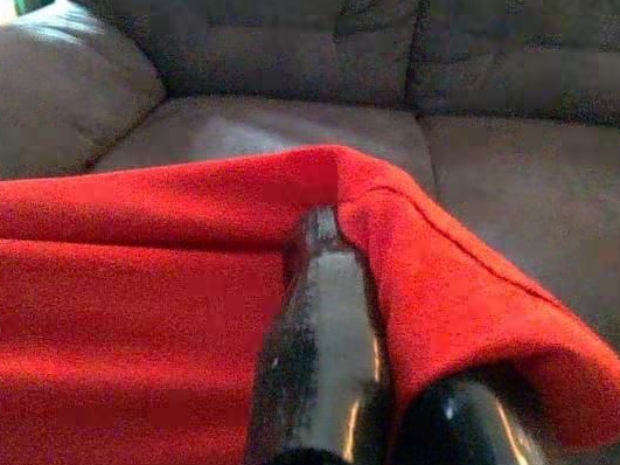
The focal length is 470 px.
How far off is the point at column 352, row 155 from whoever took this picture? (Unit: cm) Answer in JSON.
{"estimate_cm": 9.4}
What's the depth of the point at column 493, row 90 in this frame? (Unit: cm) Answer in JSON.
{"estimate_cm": 83.0}
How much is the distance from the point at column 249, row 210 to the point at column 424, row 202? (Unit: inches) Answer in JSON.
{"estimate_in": 1.6}
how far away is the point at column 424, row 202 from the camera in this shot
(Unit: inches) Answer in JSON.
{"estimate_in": 2.9}
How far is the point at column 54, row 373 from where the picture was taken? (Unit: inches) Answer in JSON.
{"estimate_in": 3.6}
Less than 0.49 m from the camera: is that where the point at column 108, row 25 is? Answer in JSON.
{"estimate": false}
